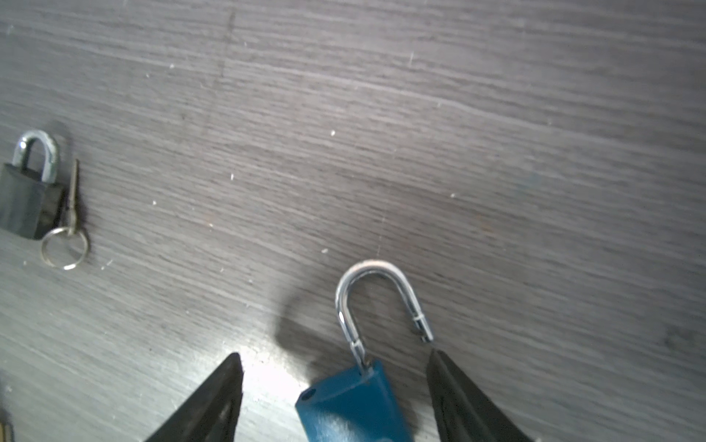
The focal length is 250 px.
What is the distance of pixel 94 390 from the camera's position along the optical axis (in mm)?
132

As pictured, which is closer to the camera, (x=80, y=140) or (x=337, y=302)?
(x=337, y=302)

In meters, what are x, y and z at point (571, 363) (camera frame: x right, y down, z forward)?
(0.085, 0.048, 0.090)

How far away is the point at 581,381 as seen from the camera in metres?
0.09

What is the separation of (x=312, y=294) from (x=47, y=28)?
0.20 metres

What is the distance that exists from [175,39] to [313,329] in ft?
0.47

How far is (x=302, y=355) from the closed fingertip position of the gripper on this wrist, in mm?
21

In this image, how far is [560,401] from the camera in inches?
3.56

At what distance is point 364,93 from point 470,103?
0.04 m

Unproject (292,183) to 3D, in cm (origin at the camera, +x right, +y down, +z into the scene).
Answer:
(-2.0, -1.6, 11.0)

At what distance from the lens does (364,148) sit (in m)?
0.10

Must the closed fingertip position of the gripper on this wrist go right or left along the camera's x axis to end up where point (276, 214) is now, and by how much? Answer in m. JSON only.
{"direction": "left", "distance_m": 0.026}

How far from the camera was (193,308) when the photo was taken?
120 millimetres

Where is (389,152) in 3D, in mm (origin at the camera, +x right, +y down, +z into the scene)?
(22, -27, 102)

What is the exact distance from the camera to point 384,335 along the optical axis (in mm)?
103

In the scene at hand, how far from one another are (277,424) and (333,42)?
160 millimetres

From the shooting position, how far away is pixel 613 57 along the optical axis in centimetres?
8.7

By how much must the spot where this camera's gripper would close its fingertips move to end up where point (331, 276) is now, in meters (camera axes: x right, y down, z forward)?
(-0.002, -0.029, 0.012)

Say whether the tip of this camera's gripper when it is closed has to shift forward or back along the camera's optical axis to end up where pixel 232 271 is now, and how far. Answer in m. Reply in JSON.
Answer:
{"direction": "forward", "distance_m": 0.021}

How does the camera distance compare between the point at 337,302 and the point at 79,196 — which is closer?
the point at 337,302

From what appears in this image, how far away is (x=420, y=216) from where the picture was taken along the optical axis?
0.10 metres

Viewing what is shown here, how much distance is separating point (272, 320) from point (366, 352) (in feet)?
0.14

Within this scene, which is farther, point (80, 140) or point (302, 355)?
point (80, 140)

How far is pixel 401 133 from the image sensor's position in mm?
101

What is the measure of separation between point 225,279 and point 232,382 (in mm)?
46
